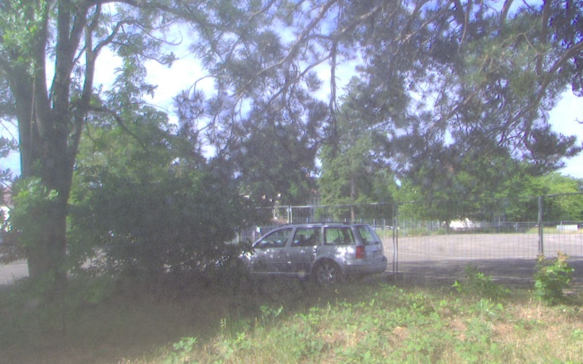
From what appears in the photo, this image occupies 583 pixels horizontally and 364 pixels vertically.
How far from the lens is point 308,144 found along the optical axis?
935 centimetres

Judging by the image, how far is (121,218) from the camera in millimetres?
7592

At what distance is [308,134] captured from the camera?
946 centimetres

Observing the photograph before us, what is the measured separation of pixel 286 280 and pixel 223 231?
2.52m

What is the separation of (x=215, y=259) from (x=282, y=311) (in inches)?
83.0

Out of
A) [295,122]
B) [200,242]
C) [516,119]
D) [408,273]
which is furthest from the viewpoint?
[408,273]

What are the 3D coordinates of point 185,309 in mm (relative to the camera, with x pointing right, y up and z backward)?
(-1749, -2026, -8131)

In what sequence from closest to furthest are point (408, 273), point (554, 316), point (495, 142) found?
point (554, 316) → point (495, 142) → point (408, 273)

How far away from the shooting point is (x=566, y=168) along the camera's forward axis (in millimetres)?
12090

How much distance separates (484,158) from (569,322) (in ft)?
21.1

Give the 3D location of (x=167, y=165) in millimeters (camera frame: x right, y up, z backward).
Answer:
(-3230, 413, -13142)

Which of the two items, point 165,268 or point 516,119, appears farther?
point 516,119

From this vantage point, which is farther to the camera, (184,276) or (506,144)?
(506,144)

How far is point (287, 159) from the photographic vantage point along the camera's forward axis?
398 inches

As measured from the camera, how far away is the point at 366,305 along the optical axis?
6.24m

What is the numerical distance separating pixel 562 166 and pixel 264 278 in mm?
7652

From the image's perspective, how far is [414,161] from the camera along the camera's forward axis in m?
14.3

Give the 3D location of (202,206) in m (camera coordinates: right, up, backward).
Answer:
(-1.57, -0.41, -8.83)

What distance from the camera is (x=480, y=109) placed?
11.7 meters

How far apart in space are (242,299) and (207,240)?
1137 mm

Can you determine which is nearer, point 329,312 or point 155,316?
point 329,312

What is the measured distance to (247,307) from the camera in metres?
8.04

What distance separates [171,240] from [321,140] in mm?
3654
